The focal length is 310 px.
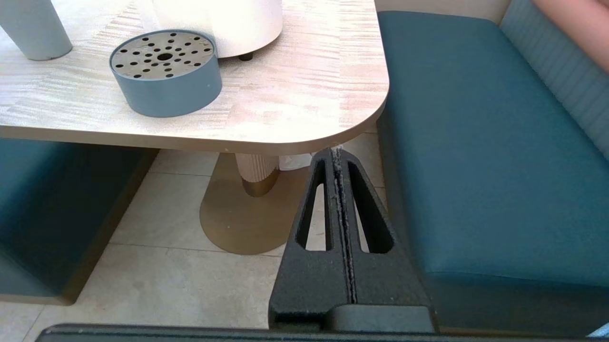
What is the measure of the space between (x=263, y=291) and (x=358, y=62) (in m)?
0.773

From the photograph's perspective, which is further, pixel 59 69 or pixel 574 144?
pixel 574 144

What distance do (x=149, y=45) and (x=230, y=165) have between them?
0.940m

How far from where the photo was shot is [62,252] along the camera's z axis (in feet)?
2.766

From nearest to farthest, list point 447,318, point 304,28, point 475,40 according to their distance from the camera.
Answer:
1. point 304,28
2. point 447,318
3. point 475,40

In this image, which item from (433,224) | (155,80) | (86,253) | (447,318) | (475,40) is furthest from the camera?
(475,40)

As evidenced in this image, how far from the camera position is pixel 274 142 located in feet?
1.123

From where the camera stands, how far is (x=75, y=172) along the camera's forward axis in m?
0.850

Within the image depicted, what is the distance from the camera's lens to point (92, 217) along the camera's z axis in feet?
3.110

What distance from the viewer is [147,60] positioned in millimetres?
367

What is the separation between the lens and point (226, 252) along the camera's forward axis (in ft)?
3.461

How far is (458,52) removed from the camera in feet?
3.624

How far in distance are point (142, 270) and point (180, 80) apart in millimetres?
882

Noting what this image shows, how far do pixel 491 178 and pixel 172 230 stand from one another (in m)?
1.007

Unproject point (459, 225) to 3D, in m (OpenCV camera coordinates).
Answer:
(0.317, 0.111, 0.630)

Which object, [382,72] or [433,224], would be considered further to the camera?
[433,224]

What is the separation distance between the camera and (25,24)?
40.8 cm

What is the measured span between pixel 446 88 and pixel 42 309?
55.26 inches

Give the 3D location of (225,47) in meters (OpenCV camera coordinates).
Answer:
(-0.109, -0.170, 0.423)

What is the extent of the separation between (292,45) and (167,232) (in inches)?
34.59

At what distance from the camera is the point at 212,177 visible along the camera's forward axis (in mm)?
1266

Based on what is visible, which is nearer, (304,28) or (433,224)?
(304,28)

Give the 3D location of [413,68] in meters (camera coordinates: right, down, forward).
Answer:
(0.361, -0.342, 1.024)
